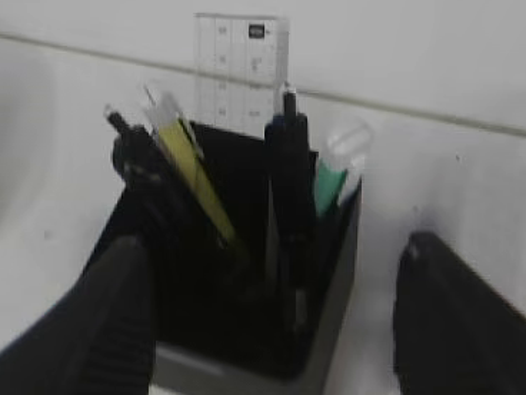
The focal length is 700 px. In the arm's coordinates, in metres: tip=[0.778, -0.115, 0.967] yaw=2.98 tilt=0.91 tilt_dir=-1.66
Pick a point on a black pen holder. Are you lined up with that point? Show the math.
Black pen holder: at (255, 371)
Where the gripper would land if lowered straight down: (291, 343)
Offset right in the picture ≈ -0.011 m
Offset up in the picture ≈ -0.008 m
Picture right, in the arm's axes = (cos(yaw), sin(yaw)) = (cos(2.98), sin(2.98)) = (-0.987, 0.161)
Picture up, in the arm's axes = (-sin(yaw), cos(yaw)) = (-0.161, -0.987)
Move = offset right × picture right + offset up × picture up = -0.011 × (-0.987, 0.161) + (-0.008) × (-0.161, -0.987) = (0.012, 0.006) m
Goal = tip + move = (0.778, -0.115) + (0.012, 0.006) = (0.790, -0.109) m
Distance to move = √(0.012² + 0.006²) = 0.013 m
Lined up (within 0.02 m)? 0.013 < 0.02, so yes
